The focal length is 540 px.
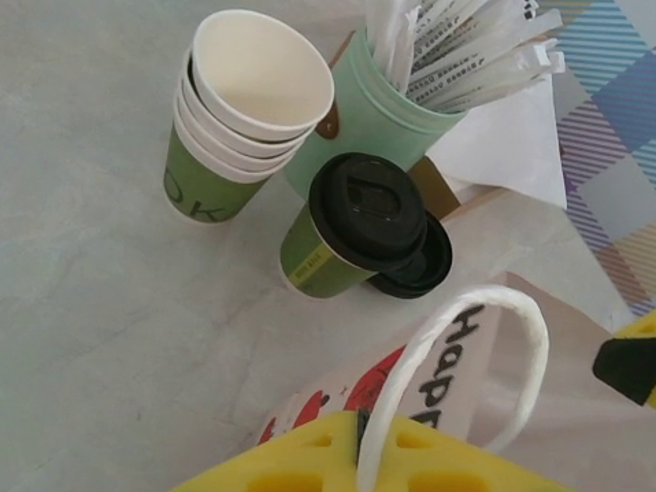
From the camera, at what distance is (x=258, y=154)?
327 mm

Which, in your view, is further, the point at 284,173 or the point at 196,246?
the point at 284,173

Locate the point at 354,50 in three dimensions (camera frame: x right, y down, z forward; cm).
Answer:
(1.9, -14.0, 38.3)

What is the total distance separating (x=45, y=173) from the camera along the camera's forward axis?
0.399 m

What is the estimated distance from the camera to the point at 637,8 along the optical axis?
1.930ft

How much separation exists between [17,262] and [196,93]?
0.172 meters

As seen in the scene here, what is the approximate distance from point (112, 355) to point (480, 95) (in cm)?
31.1

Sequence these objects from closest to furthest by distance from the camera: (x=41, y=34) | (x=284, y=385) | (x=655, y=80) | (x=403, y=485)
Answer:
(x=403, y=485) → (x=284, y=385) → (x=41, y=34) → (x=655, y=80)

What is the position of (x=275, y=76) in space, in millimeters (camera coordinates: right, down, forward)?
(-34, -113, 358)

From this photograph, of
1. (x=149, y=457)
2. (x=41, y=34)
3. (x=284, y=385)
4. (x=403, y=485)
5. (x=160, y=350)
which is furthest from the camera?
(x=41, y=34)

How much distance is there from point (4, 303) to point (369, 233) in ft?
0.776

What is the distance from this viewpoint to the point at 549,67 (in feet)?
1.188

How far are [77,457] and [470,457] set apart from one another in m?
0.329

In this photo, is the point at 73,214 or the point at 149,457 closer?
the point at 149,457

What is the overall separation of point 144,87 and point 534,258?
43.9cm

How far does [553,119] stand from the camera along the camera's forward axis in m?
0.614

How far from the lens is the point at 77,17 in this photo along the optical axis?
466mm

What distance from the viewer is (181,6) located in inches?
20.62

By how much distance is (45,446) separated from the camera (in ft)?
1.086

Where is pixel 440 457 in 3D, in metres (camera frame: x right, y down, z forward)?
(0.015, 0.029, 0.073)

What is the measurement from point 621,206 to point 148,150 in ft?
1.899

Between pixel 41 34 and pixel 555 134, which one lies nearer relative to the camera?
pixel 41 34

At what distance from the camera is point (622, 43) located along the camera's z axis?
612 millimetres
